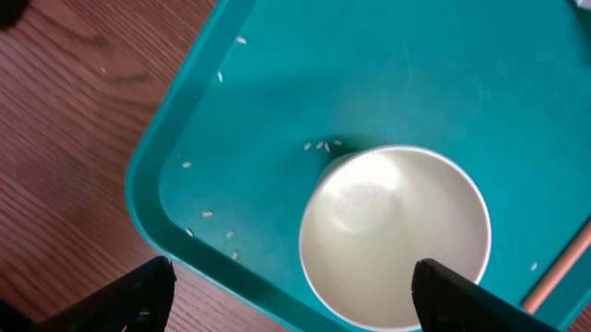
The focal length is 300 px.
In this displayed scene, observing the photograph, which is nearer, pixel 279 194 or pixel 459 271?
pixel 459 271

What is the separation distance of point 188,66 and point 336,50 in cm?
9.1

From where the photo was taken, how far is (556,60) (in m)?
0.188

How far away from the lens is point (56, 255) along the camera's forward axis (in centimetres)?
21.7

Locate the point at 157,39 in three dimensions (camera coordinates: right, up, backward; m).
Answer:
(-0.089, 0.082, -0.195)

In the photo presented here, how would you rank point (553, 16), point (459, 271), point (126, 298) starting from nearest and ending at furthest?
1. point (126, 298)
2. point (459, 271)
3. point (553, 16)

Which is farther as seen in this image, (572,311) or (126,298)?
(572,311)

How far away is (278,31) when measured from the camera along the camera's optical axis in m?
0.190

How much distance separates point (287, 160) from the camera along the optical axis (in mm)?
200

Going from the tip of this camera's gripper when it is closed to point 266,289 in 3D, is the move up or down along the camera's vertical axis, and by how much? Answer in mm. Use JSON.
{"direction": "down", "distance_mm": 52}

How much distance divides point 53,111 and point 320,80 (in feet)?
0.598

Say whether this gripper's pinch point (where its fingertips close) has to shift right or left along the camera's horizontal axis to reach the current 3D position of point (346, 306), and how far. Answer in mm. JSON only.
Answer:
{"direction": "right", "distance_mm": 24}

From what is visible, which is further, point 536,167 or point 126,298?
point 536,167

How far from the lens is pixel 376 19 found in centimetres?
18.7

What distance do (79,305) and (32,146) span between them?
202 millimetres

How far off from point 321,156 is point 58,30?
0.192m

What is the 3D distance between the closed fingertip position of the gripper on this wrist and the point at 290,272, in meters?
0.121

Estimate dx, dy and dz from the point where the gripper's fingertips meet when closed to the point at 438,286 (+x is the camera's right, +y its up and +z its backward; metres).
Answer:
(0.039, 0.002, 0.015)

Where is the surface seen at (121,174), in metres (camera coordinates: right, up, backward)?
(-0.120, -0.007, -0.208)

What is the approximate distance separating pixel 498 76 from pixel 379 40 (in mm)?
79

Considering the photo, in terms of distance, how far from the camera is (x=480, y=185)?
19.9cm

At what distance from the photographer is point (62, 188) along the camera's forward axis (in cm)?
21.0

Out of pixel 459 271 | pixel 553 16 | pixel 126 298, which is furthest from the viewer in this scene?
pixel 553 16

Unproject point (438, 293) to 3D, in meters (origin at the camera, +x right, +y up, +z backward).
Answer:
(0.039, -0.034, -0.079)

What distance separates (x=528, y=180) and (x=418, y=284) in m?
0.160

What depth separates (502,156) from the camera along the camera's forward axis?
19.6cm

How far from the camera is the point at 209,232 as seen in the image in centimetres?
20.7
